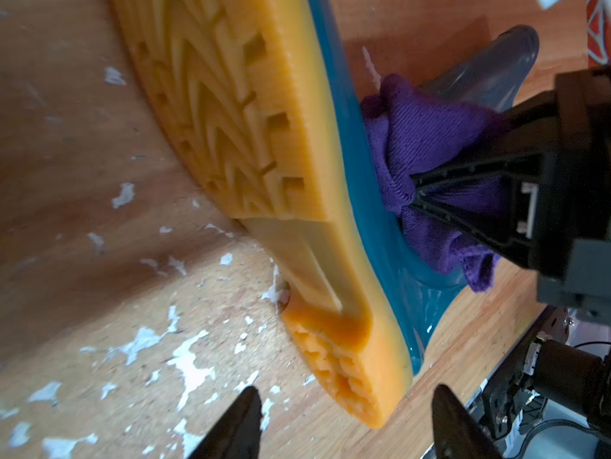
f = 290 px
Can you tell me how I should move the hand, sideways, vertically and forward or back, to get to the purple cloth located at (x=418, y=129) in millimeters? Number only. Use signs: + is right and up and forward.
[35, 67, 78]
